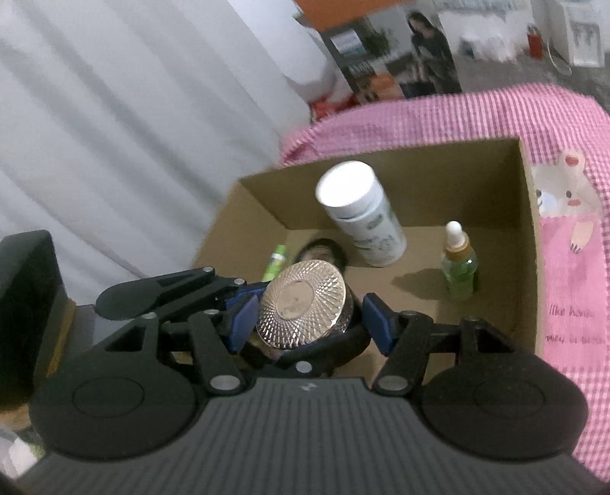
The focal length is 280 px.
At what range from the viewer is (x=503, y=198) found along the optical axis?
215mm

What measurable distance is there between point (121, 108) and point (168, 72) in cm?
27.9

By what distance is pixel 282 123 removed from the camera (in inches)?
58.83

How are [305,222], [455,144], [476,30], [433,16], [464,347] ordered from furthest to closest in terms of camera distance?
[476,30] → [433,16] → [305,222] → [455,144] → [464,347]

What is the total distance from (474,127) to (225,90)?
1.24 metres

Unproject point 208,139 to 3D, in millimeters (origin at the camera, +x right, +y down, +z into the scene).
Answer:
(-477, -444, 1210)

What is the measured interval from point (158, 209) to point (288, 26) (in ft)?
3.78

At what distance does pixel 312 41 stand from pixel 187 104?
0.83m

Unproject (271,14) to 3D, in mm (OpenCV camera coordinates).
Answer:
(-202, -1135, 1123)

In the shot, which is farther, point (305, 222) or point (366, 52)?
point (366, 52)

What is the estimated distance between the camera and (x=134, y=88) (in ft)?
2.96

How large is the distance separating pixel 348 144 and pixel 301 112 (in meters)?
1.08

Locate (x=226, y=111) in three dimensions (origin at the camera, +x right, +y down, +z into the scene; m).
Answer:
(-0.406, -0.598, 1.236)

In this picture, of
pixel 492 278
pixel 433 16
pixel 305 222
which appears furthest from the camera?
pixel 433 16

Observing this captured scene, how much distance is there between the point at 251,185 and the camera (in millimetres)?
346

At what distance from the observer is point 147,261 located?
3.419ft

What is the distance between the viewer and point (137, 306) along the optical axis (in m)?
0.16

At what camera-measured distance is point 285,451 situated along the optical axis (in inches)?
1.54

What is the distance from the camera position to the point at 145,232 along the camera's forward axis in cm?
103.5

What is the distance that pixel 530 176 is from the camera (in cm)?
15.4

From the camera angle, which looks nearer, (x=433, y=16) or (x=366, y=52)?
(x=433, y=16)

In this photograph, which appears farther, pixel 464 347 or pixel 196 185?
pixel 196 185

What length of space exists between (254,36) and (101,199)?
3.184 ft
